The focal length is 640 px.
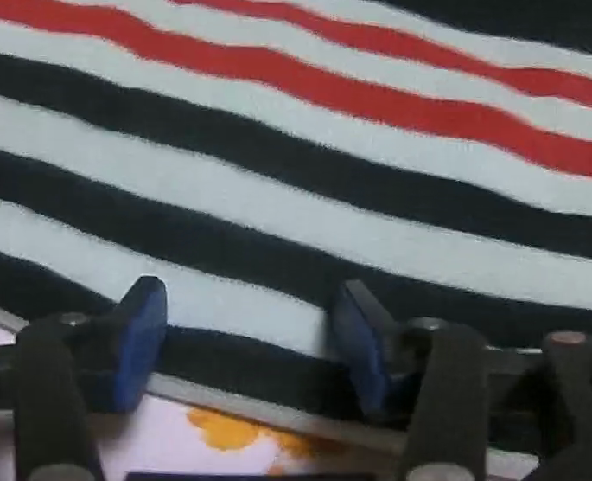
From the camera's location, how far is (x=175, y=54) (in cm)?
23.7

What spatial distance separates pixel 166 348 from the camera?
0.579 feet

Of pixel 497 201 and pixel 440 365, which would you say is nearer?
pixel 440 365

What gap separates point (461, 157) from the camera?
0.227 metres

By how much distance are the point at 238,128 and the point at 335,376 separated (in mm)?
94

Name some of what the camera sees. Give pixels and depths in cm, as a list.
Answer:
- striped garment [217, 94]: 22.9 cm

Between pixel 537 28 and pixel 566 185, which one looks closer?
pixel 566 185

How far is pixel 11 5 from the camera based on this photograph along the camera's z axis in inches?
9.50

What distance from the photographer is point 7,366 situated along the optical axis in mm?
85

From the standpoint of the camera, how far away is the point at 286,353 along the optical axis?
181mm

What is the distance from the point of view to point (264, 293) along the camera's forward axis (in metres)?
0.191

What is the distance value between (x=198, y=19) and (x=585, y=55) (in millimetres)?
177

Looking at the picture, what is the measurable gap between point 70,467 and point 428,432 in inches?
1.57

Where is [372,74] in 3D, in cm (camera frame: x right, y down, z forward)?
(3.0, -6.4, 24.6)

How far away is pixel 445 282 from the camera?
0.199 m

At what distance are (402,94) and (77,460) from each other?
206 mm

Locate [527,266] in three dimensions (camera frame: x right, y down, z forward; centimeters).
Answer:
(7.7, 1.0, 20.5)

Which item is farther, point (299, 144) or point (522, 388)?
point (299, 144)
